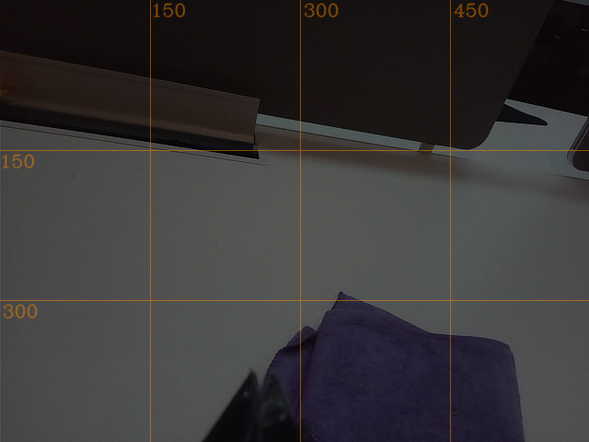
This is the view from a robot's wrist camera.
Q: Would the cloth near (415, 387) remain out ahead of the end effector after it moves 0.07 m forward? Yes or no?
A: Yes.
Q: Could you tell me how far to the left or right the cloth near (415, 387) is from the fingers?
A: Right: 0.082 m.
